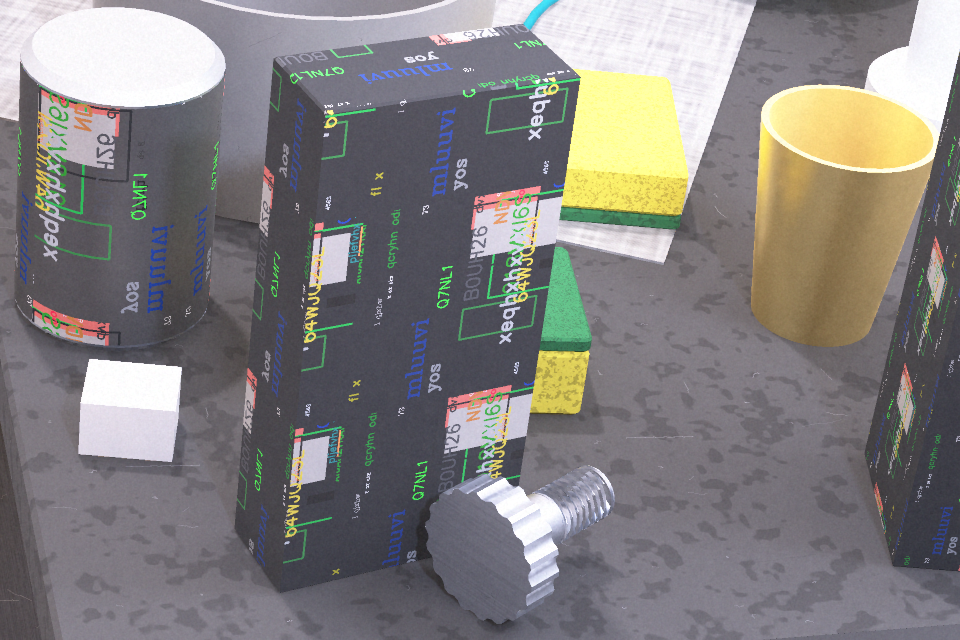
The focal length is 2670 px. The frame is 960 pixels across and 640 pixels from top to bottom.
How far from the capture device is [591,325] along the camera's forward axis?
1.053 metres

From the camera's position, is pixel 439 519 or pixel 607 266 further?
pixel 607 266

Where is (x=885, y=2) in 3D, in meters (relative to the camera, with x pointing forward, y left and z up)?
(1.343, -0.204, 0.160)

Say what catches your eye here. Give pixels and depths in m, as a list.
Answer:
- box (396, 290): 0.841 m
- can (117, 177): 0.954 m

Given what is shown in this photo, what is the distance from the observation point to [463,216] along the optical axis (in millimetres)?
838

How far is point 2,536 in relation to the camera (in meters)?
2.180

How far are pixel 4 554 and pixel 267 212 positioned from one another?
1375mm

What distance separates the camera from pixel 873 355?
1.058 m

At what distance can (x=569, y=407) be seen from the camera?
993mm

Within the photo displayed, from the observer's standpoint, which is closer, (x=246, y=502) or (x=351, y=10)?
(x=246, y=502)

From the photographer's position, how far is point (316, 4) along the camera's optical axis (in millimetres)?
1212

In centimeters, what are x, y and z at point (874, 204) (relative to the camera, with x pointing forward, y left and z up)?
(101.5, -15.0, 4.4)

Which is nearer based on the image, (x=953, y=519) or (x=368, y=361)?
(x=368, y=361)

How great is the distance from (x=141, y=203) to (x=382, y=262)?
0.526 feet

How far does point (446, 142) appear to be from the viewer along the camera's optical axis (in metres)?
0.819

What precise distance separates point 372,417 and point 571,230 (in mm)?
266

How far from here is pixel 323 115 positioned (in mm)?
793

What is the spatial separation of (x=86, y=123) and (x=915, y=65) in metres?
0.412
